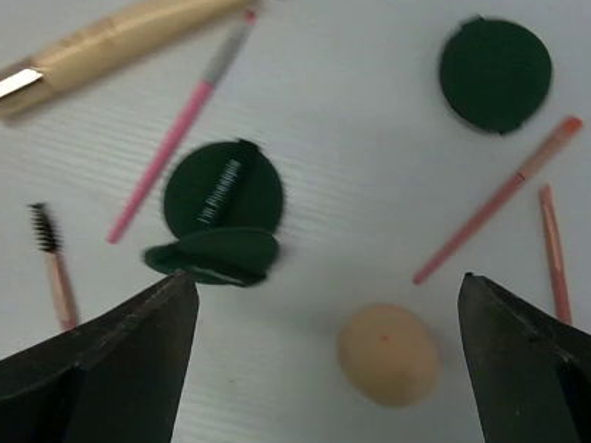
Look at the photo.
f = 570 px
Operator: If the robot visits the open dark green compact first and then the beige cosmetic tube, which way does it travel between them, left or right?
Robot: left
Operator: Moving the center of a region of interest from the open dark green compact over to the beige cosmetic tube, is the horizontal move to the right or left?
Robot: left
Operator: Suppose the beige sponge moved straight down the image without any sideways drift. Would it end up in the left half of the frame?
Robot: no
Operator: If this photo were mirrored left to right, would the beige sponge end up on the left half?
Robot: yes
